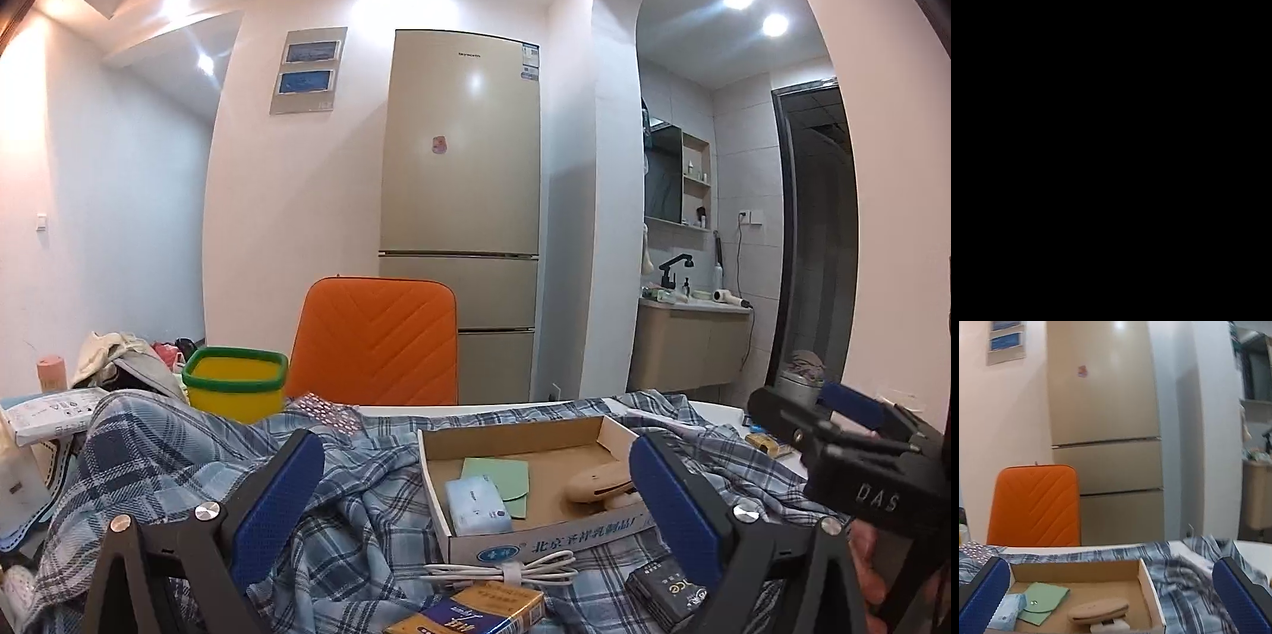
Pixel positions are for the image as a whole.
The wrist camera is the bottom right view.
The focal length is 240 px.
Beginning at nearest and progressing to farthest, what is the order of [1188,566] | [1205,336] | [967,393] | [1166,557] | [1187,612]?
[1187,612] → [1188,566] → [1166,557] → [1205,336] → [967,393]

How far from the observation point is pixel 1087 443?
3.740ft

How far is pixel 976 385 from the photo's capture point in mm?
1553

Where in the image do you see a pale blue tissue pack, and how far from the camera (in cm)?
(1007, 613), 25.4 cm

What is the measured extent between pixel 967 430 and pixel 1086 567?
1707mm

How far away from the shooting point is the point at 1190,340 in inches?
47.04

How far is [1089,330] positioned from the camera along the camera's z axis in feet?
3.46

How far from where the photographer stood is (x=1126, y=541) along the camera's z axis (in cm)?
121.6

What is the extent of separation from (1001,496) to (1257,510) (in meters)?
1.37

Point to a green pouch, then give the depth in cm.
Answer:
(1043,601), 32.7 cm

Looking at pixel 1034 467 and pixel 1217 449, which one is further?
pixel 1217 449

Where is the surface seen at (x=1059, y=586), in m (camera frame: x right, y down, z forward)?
(-0.097, 0.188, 0.385)

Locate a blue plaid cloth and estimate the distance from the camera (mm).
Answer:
[1191, 617], 273 mm

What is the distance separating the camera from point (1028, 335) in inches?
59.39

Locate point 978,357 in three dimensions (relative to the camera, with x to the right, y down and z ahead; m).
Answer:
(-1.066, -0.955, 1.517)

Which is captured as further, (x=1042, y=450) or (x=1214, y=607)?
(x=1042, y=450)

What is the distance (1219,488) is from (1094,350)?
98.0cm

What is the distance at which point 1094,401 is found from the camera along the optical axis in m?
1.11

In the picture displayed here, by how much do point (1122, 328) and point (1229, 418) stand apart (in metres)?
0.74

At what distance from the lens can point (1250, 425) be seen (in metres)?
1.63
